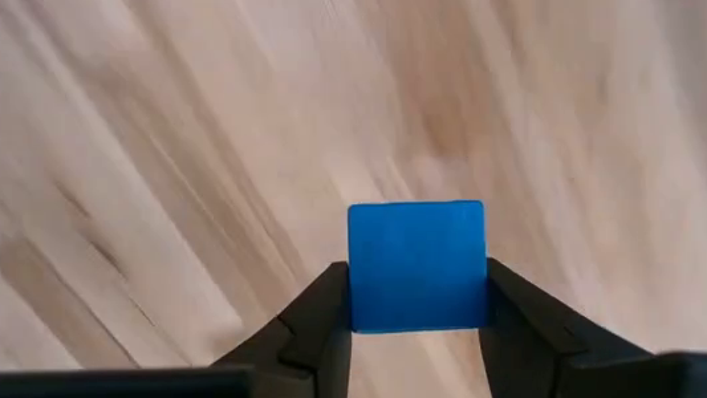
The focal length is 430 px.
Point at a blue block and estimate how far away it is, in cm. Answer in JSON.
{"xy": [417, 242], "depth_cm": 8.9}
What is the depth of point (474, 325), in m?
0.09
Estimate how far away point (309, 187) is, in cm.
19.2
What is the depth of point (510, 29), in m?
0.15
